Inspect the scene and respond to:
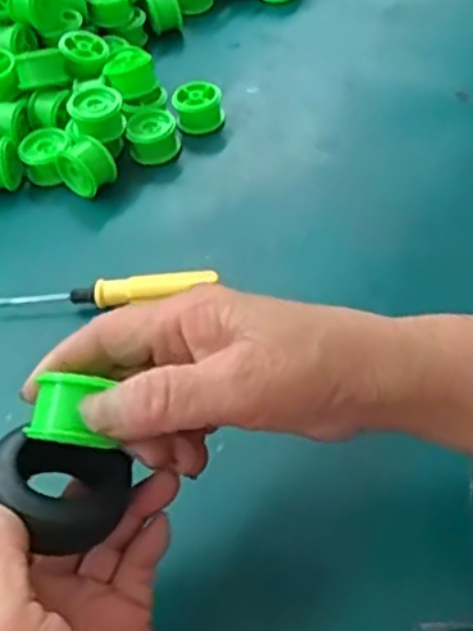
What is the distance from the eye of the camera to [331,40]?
57.8 cm

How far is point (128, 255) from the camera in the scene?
1.540 ft

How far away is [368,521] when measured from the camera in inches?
13.83

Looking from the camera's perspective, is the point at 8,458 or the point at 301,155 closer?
the point at 8,458

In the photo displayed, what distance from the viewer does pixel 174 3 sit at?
59.5cm

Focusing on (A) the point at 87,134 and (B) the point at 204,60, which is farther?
(B) the point at 204,60

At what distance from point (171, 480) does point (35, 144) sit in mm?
290

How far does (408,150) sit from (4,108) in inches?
10.58

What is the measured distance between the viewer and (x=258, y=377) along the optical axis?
0.808 feet

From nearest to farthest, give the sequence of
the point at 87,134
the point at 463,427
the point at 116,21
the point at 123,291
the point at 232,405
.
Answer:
the point at 232,405
the point at 463,427
the point at 123,291
the point at 87,134
the point at 116,21

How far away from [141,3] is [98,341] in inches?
16.39

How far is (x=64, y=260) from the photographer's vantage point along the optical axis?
46.7 cm

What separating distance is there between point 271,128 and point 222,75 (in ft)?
0.268

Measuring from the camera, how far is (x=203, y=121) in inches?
20.72

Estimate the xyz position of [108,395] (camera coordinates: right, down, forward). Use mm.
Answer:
(-42, 26, 258)

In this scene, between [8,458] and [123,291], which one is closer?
[8,458]

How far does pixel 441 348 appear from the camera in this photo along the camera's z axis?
267 millimetres

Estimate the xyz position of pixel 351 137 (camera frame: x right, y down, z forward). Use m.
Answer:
(0.078, -0.121, 0.506)

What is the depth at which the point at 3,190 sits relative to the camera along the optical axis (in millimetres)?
498

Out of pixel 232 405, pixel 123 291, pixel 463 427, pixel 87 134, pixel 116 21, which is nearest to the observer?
pixel 232 405

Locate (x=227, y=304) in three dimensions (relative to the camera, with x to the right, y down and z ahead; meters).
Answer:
(-0.003, -0.004, 0.269)

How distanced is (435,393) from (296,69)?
35.6 centimetres

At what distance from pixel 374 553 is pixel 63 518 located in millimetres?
149
